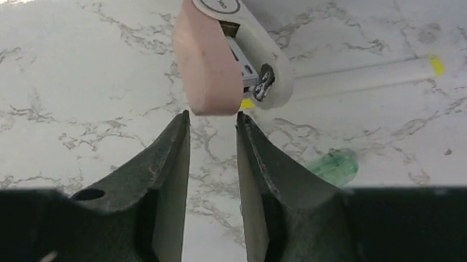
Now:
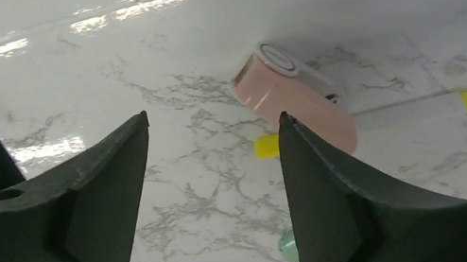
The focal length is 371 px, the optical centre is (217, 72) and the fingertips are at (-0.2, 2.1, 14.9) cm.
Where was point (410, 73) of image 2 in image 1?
[390, 36]
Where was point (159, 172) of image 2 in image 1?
[124, 126]
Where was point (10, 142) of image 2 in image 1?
out of view
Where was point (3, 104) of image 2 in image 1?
out of view
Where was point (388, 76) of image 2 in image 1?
[370, 37]
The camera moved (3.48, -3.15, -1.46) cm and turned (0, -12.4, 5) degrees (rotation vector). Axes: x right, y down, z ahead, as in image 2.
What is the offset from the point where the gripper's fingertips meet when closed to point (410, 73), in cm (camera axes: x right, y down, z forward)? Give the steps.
In image 1: (390, 36)
Lens distortion: small
With the camera's turn undone = (390, 36) rotated by (0, 12.4, -5) degrees = (496, 10)
Disparity in x = 496 - 410 = 86 px
Pixels from centre = 496 - 217 = 279 px
Depth = (focal length · move right - pixels from centre · move ahead) / disparity = (371 · 3.48 - 279 · (-1.46)) / 86 = (1291.08 - (-407.34)) / 86 = 1698.42 / 86 = 19.7 cm
Right of the camera = (x - centre x) · depth / focal length = (410 - 217) · 19.7 / 371 = 10.2 cm
Down from the camera = (y - centre y) · depth / focal length = (73 - 72) · 19.7 / 371 = 0.1 cm
Offset = (right, down, depth) - fingertips = (10.2, 0.1, 19.7) - (-0.2, 2.1, 14.9) = (10.4, -2.0, 4.8) cm
Would the fingertips close on that exact spot? no
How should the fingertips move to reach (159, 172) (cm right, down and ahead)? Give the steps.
In image 1: (124, 126)
Lens distortion: small
With the camera's turn undone = (124, 126) rotated by (0, 12.4, -5) degrees = (211, 129)
Disparity in x = 211 - 159 = 52 px
Pixels from centre = 211 - 217 = -6 px
Depth = (focal length · move right - pixels from centre · move ahead) / disparity = (371 · 3.48 - (-6) · (-1.46)) / 52 = (1291.08 - 8.76) / 52 = 1282.32 / 52 = 24.7 cm
Right of the camera = (x - centre x) · depth / focal length = (159 - 217) · 24.7 / 371 = -3.9 cm
Down from the camera = (y - centre y) · depth / focal length = (172 - 72) · 24.7 / 371 = 6.7 cm
Offset = (right, down, depth) - fingertips = (-3.9, 6.7, 24.7) - (-0.2, 2.1, 14.9) = (-3.7, 4.6, 9.8) cm
Would the fingertips close on that exact spot? no
